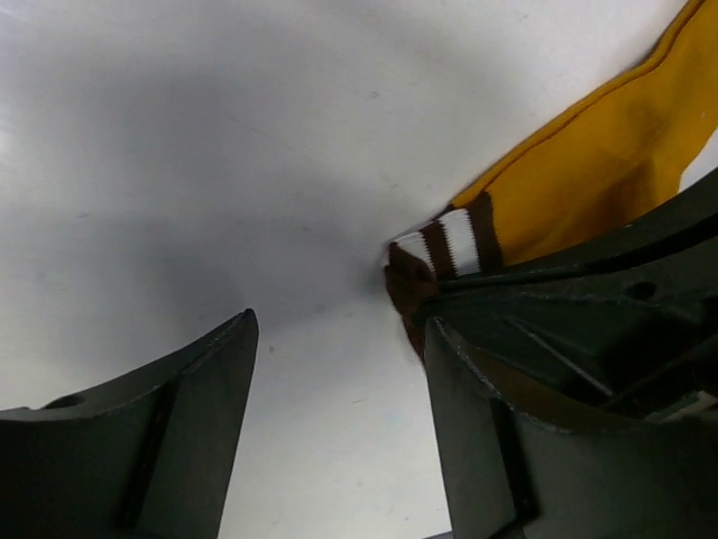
Of the two, pixel (276,283) and pixel (670,72), the farther is pixel (670,72).
Of the two, pixel (514,285) and pixel (668,256), the farther is pixel (514,285).
Of the two, pixel (77,320) and pixel (138,377), the farther is pixel (77,320).
Pixel (514,285) and pixel (138,377) sit about 13 centimetres from each other.
Measured from the camera, pixel (163,198) is 12 centimetres away.
In the real scene, pixel (670,72) and pixel (276,283) are separated by 19 centimetres, point to point.
Measured in 3D, the distance from pixel (668,256) to pixel (163,198) is 15 centimetres.
